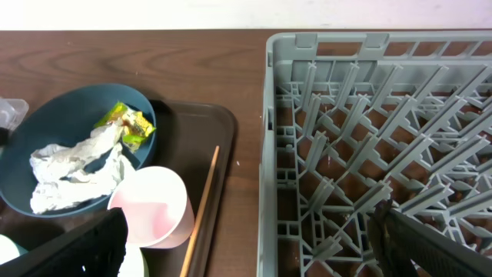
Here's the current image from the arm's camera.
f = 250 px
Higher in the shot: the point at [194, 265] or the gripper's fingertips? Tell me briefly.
The gripper's fingertips are higher in the shot.
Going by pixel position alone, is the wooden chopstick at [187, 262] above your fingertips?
No.
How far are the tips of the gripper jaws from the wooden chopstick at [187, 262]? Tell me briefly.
My estimate: 219 millimetres.
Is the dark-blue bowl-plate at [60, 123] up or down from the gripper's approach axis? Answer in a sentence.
Move the gripper down.
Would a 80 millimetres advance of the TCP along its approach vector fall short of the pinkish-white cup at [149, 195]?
yes
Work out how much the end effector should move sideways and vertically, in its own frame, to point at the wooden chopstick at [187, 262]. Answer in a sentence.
Go 64 millimetres left and 171 millimetres down.
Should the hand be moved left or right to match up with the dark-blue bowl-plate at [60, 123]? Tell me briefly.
From what I can see, left.
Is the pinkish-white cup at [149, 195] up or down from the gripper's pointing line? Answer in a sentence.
It's down.
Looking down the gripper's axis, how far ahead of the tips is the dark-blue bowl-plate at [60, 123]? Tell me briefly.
274 millimetres from the fingertips.
